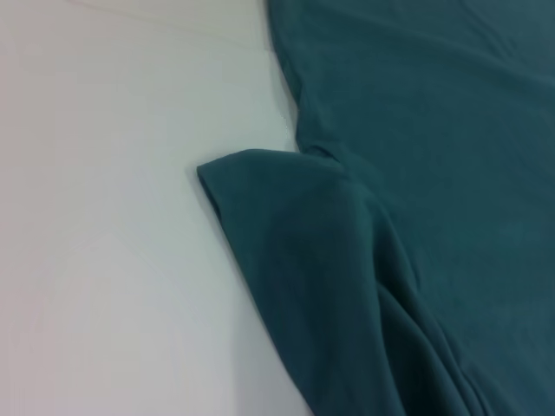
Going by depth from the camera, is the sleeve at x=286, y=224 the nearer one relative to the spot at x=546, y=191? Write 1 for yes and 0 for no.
1
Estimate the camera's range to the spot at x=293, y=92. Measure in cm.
~35.2 cm
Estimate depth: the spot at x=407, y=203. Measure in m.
~0.322 m
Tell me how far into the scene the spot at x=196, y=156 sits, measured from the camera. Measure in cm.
~28.2 cm
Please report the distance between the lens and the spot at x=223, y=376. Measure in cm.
~21.4 cm
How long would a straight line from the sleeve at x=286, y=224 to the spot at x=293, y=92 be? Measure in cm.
~11.9 cm
